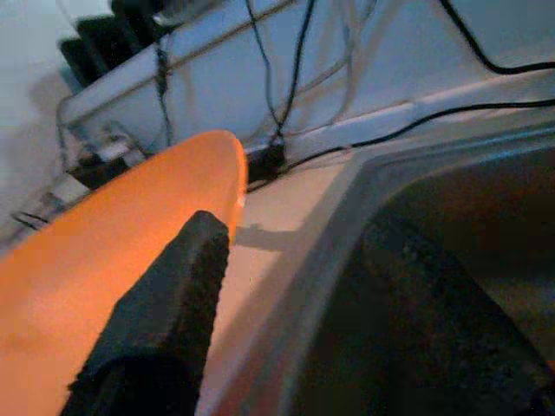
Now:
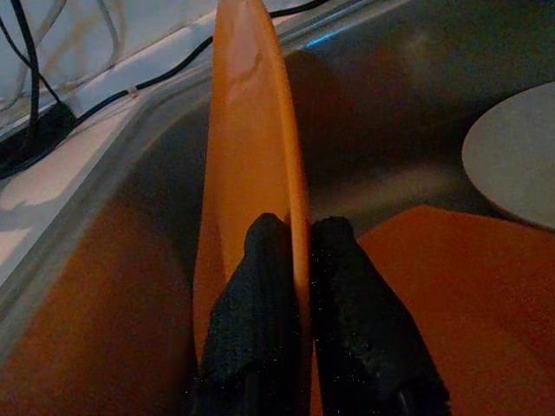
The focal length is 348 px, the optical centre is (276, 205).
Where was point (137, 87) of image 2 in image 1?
[352, 146]
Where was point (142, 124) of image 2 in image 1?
[366, 183]
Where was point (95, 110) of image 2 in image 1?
[311, 158]
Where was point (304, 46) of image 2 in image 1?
[549, 143]
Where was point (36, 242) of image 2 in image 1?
[294, 270]
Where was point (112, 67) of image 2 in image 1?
[330, 124]
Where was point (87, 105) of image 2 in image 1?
[300, 151]
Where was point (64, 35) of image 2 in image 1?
[302, 97]
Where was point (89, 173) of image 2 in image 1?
[325, 219]
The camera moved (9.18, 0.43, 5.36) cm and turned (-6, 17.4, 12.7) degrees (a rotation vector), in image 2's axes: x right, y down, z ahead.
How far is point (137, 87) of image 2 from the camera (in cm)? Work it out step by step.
Same point in image 1: (352, 146)
Lens distortion: small
Corrected for the turn = (352, 146) rotated by (6, -17.4, -12.7) degrees = (227, 105)
Parallax in x = 227 - 137 = 90 px
Pixels from centre = 227 - 276 = -49 px
Depth = (focal length * move right - pixels from centre * move ahead) / parallax = (348 * 9.18 - (-49) * 5.36) / 90 = (3194.64 - (-262.64)) / 90 = 3457.28 / 90 = 38.4 cm
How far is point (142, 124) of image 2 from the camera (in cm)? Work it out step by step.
Same point in image 1: (366, 183)
Lens distortion: small
Corrected for the turn = (366, 183) rotated by (6, -17.4, -12.7) degrees = (249, 140)
Parallax in x = 249 - 142 = 107 px
Pixels from centre = 249 - 276 = -27 px
Depth = (focal length * move right - pixels from centre * move ahead) / parallax = (348 * 9.18 - (-27) * 5.36) / 107 = (3194.64 - (-144.72)) / 107 = 3339.36 / 107 = 31.2 cm
